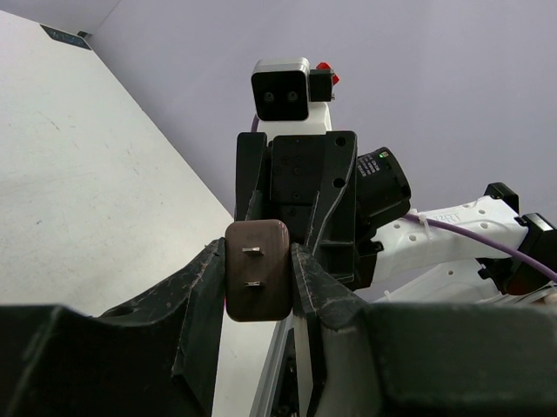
Operator: I'd like to know which is nearer the camera: the point at <82, 234> or the point at <546, 166>. Reply in plain English.
Robot: The point at <82, 234> is nearer.
Operator: Of the point at <302, 161> and the point at <154, 150>, which one is farther from the camera? Reply in plain English.
Robot: The point at <154, 150> is the more distant one.
Operator: quick q: the point at <476, 135> farther from cam than the point at <324, 133>? Yes or no?
Robot: Yes
Operator: If I'm looking through this camera, how far away is the point at <553, 206> in inches? Reply in plain English.
Robot: That's 26.4 inches.
